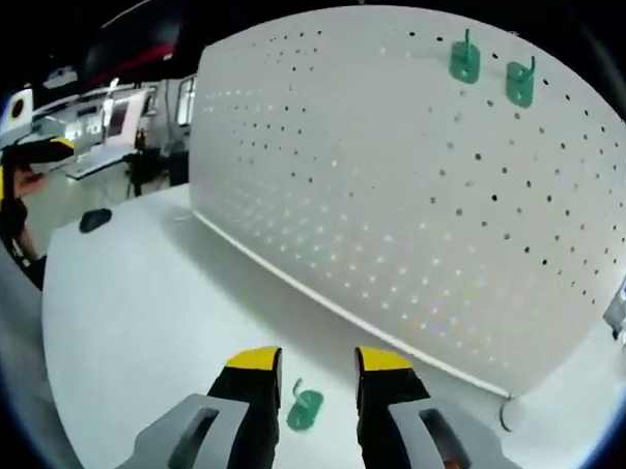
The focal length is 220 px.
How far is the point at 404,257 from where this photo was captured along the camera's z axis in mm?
200

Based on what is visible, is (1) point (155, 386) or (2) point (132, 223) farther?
(2) point (132, 223)

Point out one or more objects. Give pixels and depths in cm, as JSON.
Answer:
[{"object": "green hook", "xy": [305, 409], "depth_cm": 14.9}, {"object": "pegboard", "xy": [397, 197], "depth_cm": 18.8}, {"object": "white table", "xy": [138, 300], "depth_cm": 21.3}]

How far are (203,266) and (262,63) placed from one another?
0.998 feet

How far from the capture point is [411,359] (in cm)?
21.5

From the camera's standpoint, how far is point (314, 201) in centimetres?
24.4

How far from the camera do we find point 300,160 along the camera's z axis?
23.8cm

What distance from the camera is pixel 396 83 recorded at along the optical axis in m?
0.15

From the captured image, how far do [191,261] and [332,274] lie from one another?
220 millimetres

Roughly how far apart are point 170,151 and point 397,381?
3818 mm

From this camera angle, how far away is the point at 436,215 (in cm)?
17.1

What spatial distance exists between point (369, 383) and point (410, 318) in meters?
0.17

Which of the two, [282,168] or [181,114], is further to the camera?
[181,114]

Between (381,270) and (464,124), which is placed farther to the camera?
(381,270)

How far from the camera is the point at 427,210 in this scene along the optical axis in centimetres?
17.4

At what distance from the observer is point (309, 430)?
0.442 ft

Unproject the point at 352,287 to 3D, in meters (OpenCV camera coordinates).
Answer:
(0.046, 0.061, 0.248)

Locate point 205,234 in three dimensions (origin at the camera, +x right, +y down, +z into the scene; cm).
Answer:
(-20.1, -0.2, 37.8)
